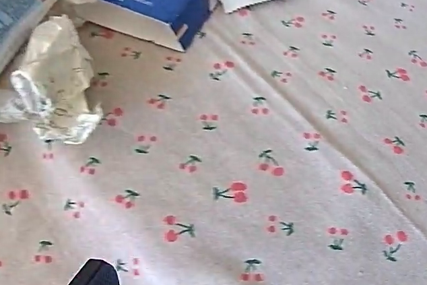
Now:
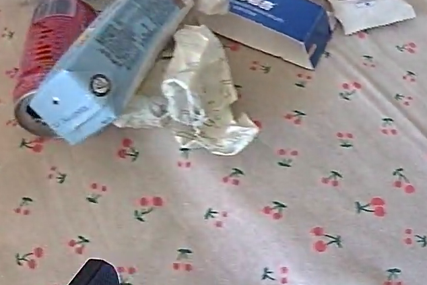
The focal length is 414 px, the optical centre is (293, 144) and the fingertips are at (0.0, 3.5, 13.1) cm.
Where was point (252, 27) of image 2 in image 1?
[121, 13]
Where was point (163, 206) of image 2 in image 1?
[29, 199]
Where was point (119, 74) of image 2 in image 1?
out of view
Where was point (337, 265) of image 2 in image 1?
[189, 255]
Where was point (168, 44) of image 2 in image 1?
[28, 37]
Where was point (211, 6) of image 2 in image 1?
out of view
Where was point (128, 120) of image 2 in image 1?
out of view
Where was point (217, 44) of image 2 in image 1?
[71, 32]
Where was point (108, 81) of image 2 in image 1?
out of view
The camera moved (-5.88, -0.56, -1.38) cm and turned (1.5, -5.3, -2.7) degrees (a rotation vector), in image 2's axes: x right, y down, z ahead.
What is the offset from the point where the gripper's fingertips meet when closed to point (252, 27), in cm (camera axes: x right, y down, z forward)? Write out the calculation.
Same point in image 1: (121, 13)
Lens distortion: too large to triangulate
Estimated depth ≈ 27.1 cm
Right of the camera ≈ -2.8 cm
Down from the camera ≈ -7.9 cm
From the fingertips = (right, down, depth) - fingertips = (-2.8, -7.9, 27.1) - (0.0, 3.5, 13.1) = (-2.8, -11.4, 14.0) cm
Is that point where the fingertips would close? no
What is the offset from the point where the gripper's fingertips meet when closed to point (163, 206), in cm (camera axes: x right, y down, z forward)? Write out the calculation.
Same point in image 1: (29, 199)
Lens distortion: too large to triangulate
Estimated depth ≈ 22.2 cm
Right of the camera ≈ -7.3 cm
Down from the camera ≈ 3.5 cm
From the fingertips = (right, down, depth) - fingertips = (-7.3, 3.5, 22.2) - (0.0, 3.5, 13.1) = (-7.3, 0.0, 9.1) cm
Is that point where the fingertips would close? no
